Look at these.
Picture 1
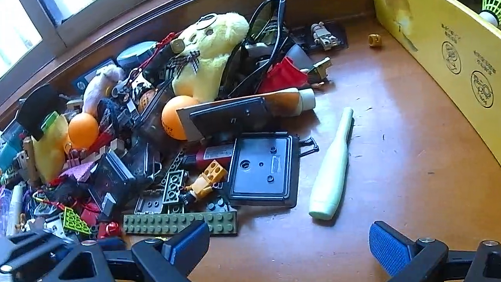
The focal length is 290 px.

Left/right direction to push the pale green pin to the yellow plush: left.
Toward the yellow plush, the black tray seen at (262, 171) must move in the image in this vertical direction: up.
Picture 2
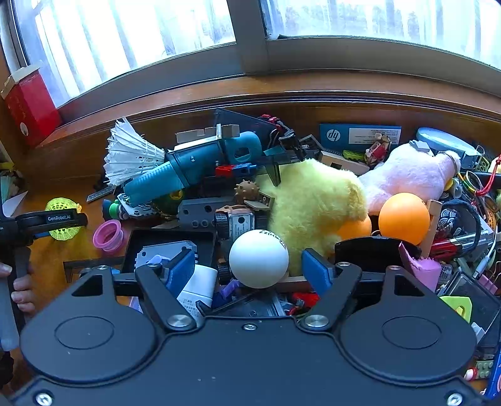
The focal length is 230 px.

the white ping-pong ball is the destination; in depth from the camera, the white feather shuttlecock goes closer
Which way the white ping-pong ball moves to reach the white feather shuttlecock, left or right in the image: left.
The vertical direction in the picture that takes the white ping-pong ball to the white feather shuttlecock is up.
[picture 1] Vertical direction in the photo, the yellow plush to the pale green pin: down.
